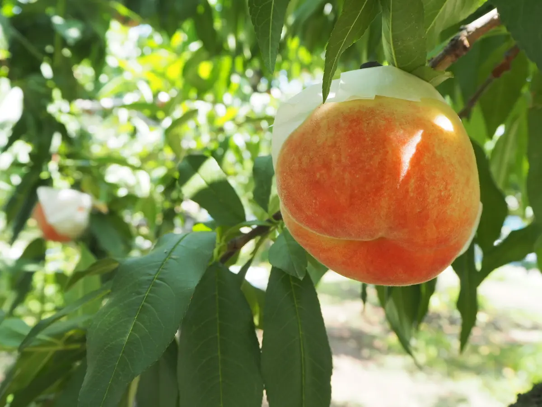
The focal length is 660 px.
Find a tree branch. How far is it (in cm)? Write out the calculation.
Location: (436, 63)
Edge pixels: (220, 261), (497, 18)
Apparent size = √((497 - 220)² + (261 - 18)²) = 368 px
True size ≈ 15.3 cm
Distance from the camera = focal length × true size / apparent size = 660 × 15.3 / 368 = 27.4 cm
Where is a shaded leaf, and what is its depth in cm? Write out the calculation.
Location: (488, 203)
Edge pixels: (476, 142), (492, 246)
Apparent size = √((492 - 476)² + (246 - 142)²) = 105 px
True size ≈ 5.3 cm
Distance from the camera = focal length × true size / apparent size = 660 × 5.3 / 105 = 33.3 cm
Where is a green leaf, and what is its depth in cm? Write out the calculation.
Location: (466, 293)
Edge pixels: (462, 350), (472, 243)
Apparent size = √((472 - 462)² + (350 - 243)²) = 107 px
True size ≈ 5.6 cm
Distance from the camera = focal length × true size / apparent size = 660 × 5.6 / 107 = 34.5 cm
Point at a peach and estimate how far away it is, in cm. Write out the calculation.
Location: (376, 177)
Edge pixels: (313, 87), (443, 269)
Apparent size = √((443 - 313)² + (269 - 87)²) = 224 px
True size ≈ 8.2 cm
Distance from the camera = focal length × true size / apparent size = 660 × 8.2 / 224 = 24.2 cm
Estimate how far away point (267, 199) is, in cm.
32.9
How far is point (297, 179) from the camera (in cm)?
24.5
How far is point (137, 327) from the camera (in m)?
0.260
